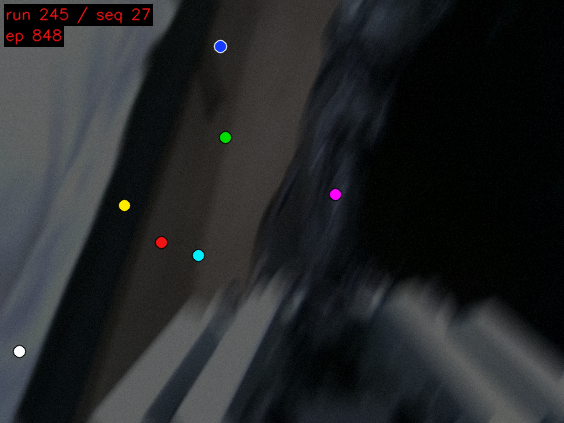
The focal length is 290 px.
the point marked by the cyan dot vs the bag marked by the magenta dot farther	the point marked by the cyan dot
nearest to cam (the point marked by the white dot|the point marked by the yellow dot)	the point marked by the white dot
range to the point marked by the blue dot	92.1 centimeters
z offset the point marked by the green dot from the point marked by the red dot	12.8 centimeters
